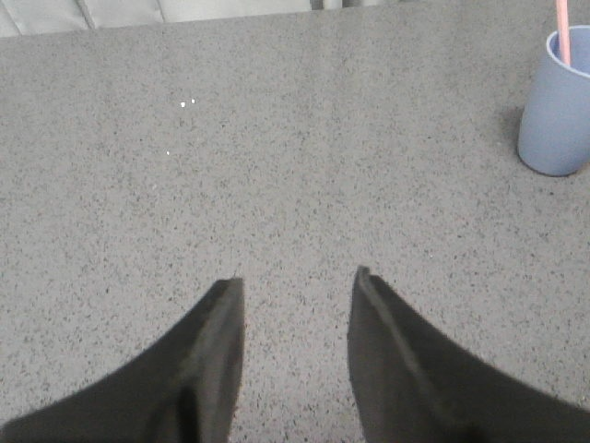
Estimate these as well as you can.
Estimate the distance that separates the point at (442, 388) and the point at (357, 416). Give it in cm. The distance is about 23.1 centimeters.
Estimate the distance that separates the point at (223, 255) and the point at (272, 185). Give it in cm. The distance is about 8.2 centimeters.
Estimate the distance that separates the point at (192, 266) and the point at (160, 143). Give it in cm. The distance is about 15.4 centimeters.
Give me the depth of the point at (442, 388). Give it in cm. The depth is 6.9 centimeters.
